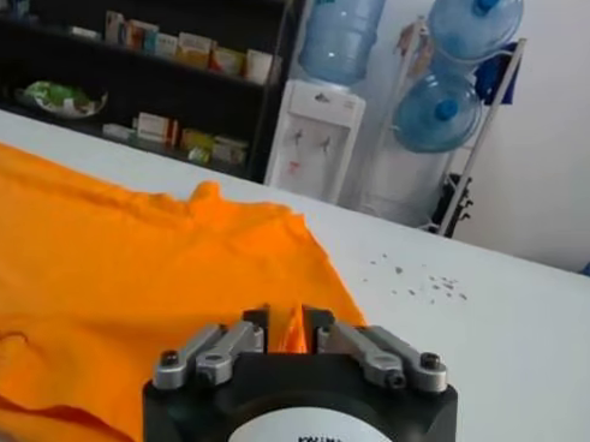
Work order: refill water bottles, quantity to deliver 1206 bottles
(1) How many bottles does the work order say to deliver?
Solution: The work order says to deliver 1206 bottles.
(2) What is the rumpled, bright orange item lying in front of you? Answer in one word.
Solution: Cloth
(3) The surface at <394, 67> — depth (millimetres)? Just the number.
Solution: 1687
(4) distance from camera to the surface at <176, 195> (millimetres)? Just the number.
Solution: 483
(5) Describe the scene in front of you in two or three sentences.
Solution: An orange cloth is spread over the left part of a white table, with a cluster of small dark bits on the bare surface to its right. Behind the table are dark shelves holding small boxes and a bowl-like item, a white water dispenser, and a rack with large blue water bottles. My gripper is visible at the bottom of the view.
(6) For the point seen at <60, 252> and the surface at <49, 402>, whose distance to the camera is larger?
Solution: point seen at <60, 252>
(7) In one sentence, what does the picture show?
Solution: It shows a robot gripper over a white table partly covered by a rumpled orange cloth, with shelves and a water dispenser in the background.
